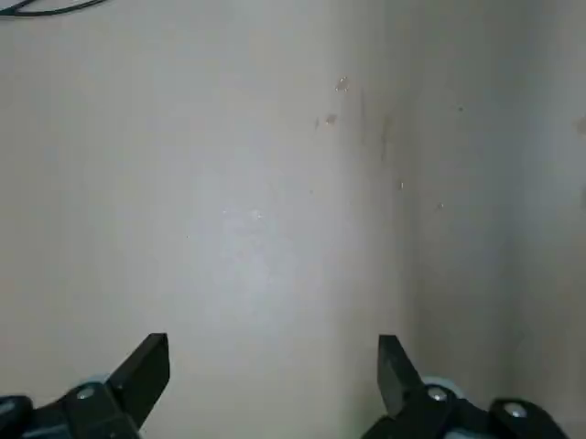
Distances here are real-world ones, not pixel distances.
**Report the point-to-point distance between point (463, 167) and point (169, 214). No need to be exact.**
Around 47 cm, point to point.

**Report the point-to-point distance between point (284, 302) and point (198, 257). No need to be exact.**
Around 16 cm, point to point.

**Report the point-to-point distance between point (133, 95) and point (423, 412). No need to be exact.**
Around 59 cm, point to point.

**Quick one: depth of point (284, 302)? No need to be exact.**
About 61 cm.

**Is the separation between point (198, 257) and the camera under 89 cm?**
yes

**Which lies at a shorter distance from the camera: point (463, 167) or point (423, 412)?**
Point (423, 412) is closest.

